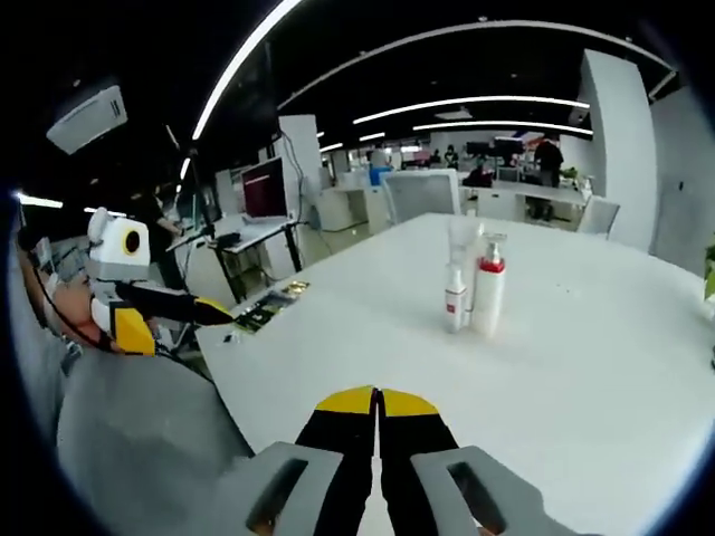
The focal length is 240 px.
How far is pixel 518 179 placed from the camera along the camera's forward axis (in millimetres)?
3055

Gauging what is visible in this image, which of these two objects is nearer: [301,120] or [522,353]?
[522,353]

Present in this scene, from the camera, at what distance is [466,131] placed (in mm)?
4533

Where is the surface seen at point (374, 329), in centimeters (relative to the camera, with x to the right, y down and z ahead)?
(0.4, 8.9, 41.4)

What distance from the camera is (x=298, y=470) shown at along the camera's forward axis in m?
0.046

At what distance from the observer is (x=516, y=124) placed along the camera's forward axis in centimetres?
376.8

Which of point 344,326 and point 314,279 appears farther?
point 314,279

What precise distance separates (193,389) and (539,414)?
1.611ft

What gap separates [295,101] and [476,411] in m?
5.030

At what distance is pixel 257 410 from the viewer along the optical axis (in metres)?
0.273

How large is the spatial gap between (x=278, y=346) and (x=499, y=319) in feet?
1.333

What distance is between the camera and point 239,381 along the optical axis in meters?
0.325

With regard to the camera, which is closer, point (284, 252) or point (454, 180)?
point (454, 180)

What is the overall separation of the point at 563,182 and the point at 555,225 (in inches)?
48.41

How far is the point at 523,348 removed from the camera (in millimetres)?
306

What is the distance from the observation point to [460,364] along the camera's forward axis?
0.311 metres

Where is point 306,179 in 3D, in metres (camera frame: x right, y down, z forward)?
(-1.274, -1.955, 4.163)

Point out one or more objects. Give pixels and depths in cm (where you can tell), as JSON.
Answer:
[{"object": "white table", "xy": [580, 370]}, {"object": "red collar", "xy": [493, 265], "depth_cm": 30.0}, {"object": "red label", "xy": [454, 299], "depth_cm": 34.1}, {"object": "pale tube", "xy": [463, 239], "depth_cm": 32.6}]
